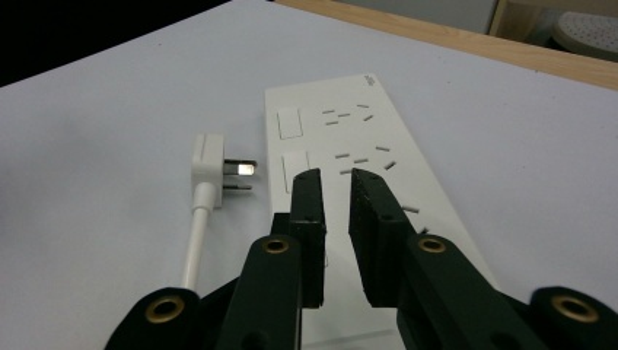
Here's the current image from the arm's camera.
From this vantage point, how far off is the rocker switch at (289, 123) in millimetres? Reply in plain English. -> 201 mm or so.
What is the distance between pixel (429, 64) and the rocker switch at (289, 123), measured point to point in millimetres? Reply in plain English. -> Just about 163 mm.
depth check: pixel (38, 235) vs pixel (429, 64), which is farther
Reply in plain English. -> It would be pixel (429, 64).
